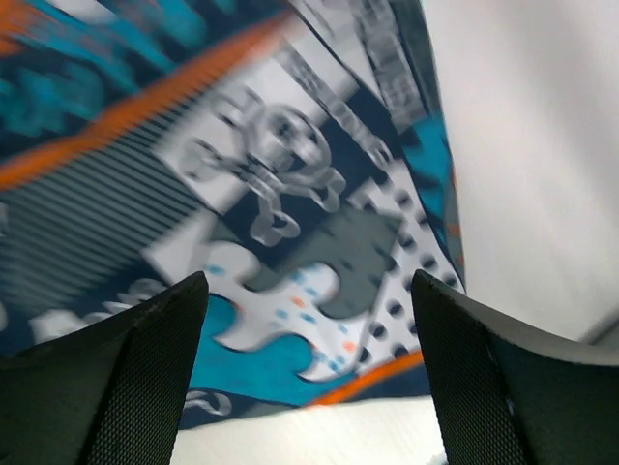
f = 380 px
Which one is more in the foreground, the spot at pixel (x=207, y=212) or the spot at pixel (x=485, y=154)?
spot at pixel (x=207, y=212)
Camera distance of the spot at pixel (x=350, y=349) (cm)? Just the number.
25.5
Give me the depth of the spot at pixel (x=455, y=22). (Unit: cm) Just the number.
28.2
